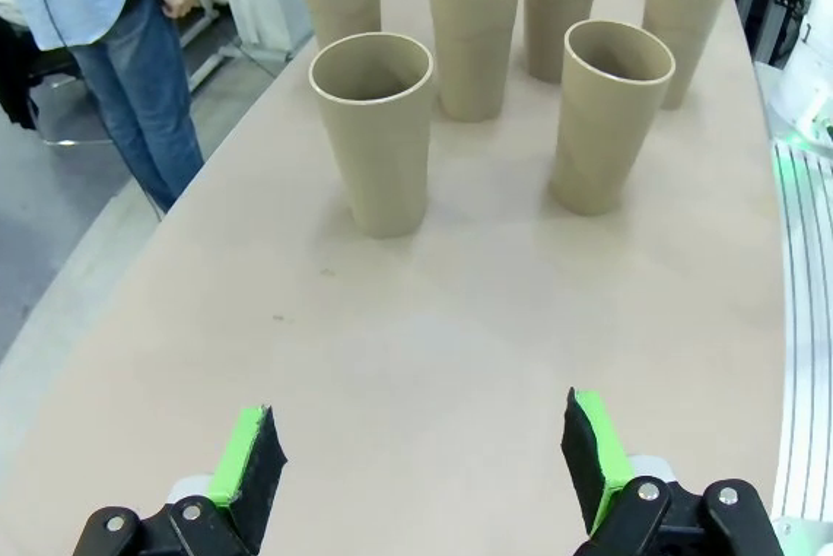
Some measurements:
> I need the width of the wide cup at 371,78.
7 cm
